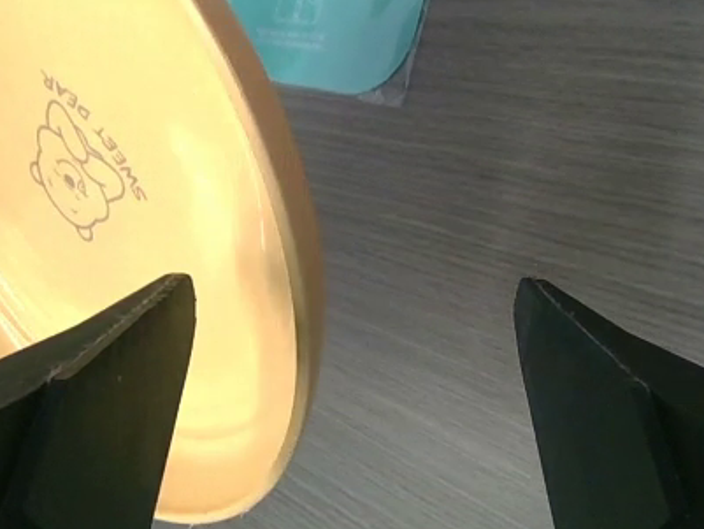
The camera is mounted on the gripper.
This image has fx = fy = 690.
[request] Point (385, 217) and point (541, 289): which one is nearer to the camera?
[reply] Comparing how far point (385, 217) and point (541, 289) are from the camera, the nearer is point (541, 289).
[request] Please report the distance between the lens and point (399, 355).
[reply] In this image, the depth of point (399, 355) is roughly 318 mm.
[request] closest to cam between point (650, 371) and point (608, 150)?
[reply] Of point (650, 371) and point (608, 150), the shallower in depth is point (650, 371).
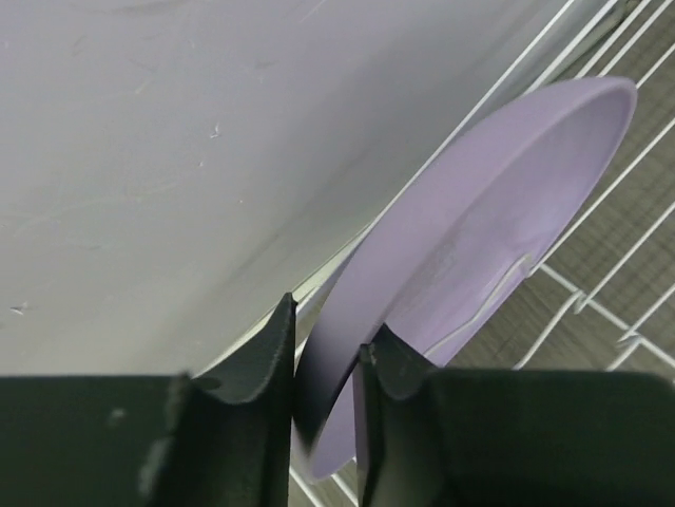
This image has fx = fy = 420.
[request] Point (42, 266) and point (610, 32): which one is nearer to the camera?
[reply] Comparing how far point (42, 266) and point (610, 32) are from the camera, the nearer is point (42, 266).
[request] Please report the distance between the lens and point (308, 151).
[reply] In this image, the depth of point (308, 151) is roughly 217 mm.
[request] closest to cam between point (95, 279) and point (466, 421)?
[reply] Of point (95, 279) and point (466, 421), the shallower in depth is point (466, 421).
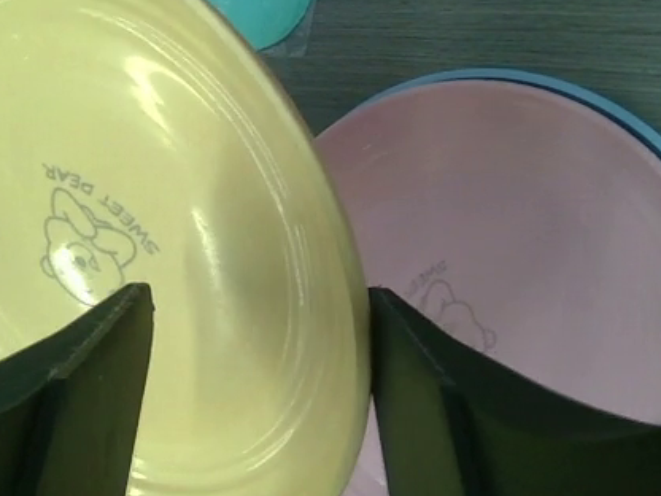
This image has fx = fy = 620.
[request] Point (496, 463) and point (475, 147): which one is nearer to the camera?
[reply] Comparing how far point (496, 463) and point (475, 147) are from the camera, the nearer is point (496, 463).
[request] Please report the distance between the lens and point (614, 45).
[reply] In this image, the depth of point (614, 45) is roughly 253 mm.
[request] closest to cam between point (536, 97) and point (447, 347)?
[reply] Of point (536, 97) and point (447, 347), the shallower in depth is point (447, 347).
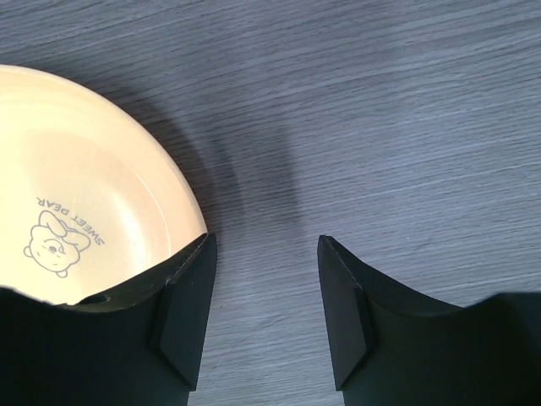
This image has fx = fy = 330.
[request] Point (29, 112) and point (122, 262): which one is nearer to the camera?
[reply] Comparing how far point (29, 112) and point (122, 262) are from the camera, the nearer is point (29, 112).
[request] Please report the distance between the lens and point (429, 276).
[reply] In this image, the depth of point (429, 276) is roughly 198 mm.
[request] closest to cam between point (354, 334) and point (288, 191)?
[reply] Of point (354, 334) and point (288, 191), the shallower in depth is point (354, 334).
